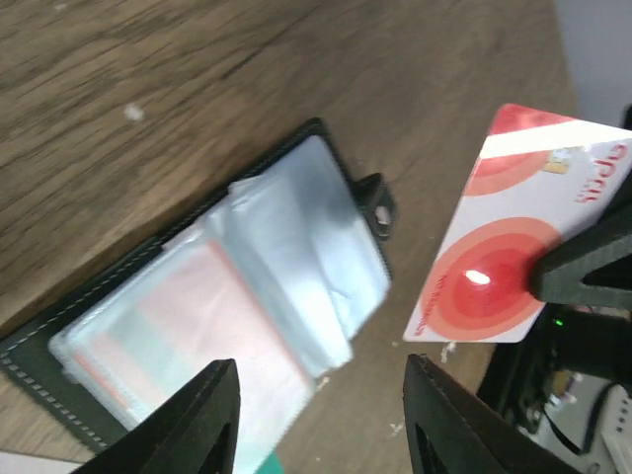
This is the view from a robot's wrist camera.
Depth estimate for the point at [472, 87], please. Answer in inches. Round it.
12 inches or so.
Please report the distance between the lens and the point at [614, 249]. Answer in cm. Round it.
It's about 12 centimetres away.
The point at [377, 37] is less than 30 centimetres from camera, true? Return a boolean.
True
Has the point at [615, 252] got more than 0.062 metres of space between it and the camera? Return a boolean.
True
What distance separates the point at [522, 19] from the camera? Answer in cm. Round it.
36 centimetres or so.
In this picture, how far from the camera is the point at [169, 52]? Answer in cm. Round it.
I'd say 14 centimetres.
